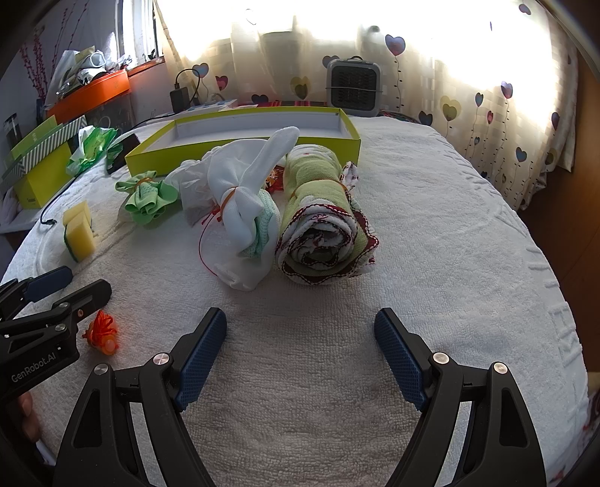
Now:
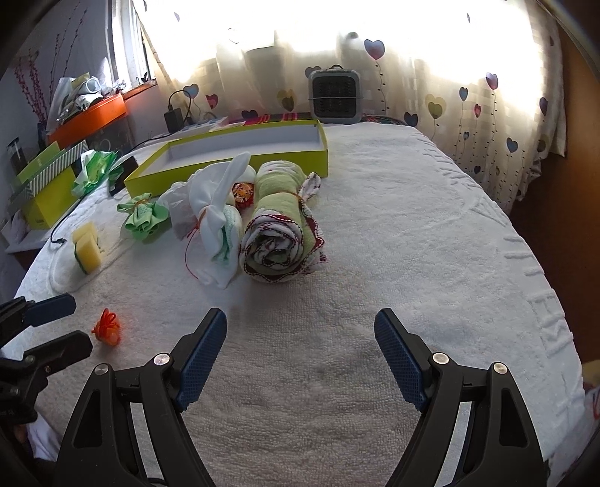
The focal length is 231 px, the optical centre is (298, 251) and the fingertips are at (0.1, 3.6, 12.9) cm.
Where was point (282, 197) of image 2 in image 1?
[330, 185]
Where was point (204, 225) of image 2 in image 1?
[230, 211]
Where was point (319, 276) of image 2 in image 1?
[363, 279]
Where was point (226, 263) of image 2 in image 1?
[257, 260]
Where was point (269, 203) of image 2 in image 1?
[318, 190]
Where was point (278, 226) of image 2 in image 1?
[334, 219]
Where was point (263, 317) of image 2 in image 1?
[304, 326]
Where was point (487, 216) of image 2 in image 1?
[510, 225]
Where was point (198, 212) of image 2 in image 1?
[221, 195]
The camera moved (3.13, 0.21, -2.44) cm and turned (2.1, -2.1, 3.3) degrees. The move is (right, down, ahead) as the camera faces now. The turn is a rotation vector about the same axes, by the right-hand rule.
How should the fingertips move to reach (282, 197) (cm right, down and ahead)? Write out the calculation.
In image 1: (330, 185)
Lens distortion: small
Without the rotation = (330, 185) rotated by (-2.1, 2.1, -3.3) degrees = (335, 192)
Parallax in x = 335 - 282 = 53 px
Pixels from centre = 335 - 298 = 37 px
Depth = (focal length * move right - pixels from centre * move ahead) / parallax = (231 * 3.13 - 37 * (-2.44)) / 53 = (723.03 - (-90.28)) / 53 = 813.31 / 53 = 15.3 cm
Right of the camera = (x - centre x) * depth / focal length = (282 - 298) * 15.3 / 231 = -1.1 cm
Down from the camera = (y - centre y) * depth / focal length = (197 - 251) * 15.3 / 231 = -3.6 cm
From the fingertips = (right, down, depth) - fingertips = (-1.1, -3.6, 15.3) - (0.1, 3.6, 12.9) = (-1.2, -7.2, 2.4) cm
If I closed now, would that point be between the fingertips? no
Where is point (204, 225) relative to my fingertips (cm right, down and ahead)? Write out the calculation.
In image 1: (230, 211)
Lens distortion: too large to triangulate
Depth ~ 15.2 cm
Right of the camera ~ -6.6 cm
Down from the camera ~ -1.8 cm
From the fingertips = (right, down, depth) - fingertips = (-6.6, -1.8, 15.2) - (0.1, 3.6, 12.9) = (-6.7, -5.4, 2.3) cm
If I closed now, would that point be between the fingertips? no
